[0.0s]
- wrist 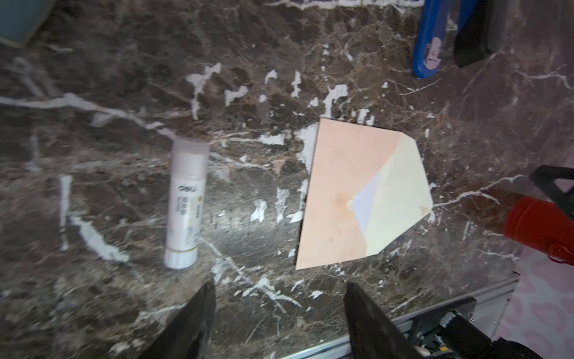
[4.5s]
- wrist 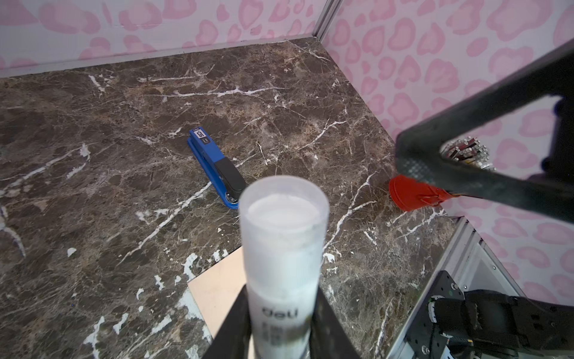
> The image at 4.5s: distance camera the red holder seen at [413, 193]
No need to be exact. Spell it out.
Forty-seven centimetres.
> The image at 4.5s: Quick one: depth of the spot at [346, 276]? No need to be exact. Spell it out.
Thirty-nine centimetres.
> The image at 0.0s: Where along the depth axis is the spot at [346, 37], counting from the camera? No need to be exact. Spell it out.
Eighteen centimetres.
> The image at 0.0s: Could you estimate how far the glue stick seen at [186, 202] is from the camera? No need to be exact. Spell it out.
Fifteen centimetres.
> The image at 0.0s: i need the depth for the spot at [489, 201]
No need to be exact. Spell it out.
Thirty-six centimetres.
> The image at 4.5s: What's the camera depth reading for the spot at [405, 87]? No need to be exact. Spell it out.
Fifty-nine centimetres.
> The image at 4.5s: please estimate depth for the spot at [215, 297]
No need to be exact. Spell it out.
Thirty centimetres.
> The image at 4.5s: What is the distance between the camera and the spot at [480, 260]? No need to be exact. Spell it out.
Fifty-five centimetres.
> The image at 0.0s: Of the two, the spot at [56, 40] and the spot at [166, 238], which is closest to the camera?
The spot at [56, 40].
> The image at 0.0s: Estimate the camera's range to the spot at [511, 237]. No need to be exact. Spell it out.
Forty-one centimetres.
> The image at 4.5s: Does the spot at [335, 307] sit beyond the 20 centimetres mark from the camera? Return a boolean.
True
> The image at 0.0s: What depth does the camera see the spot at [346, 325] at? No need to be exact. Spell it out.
Thirty-one centimetres.
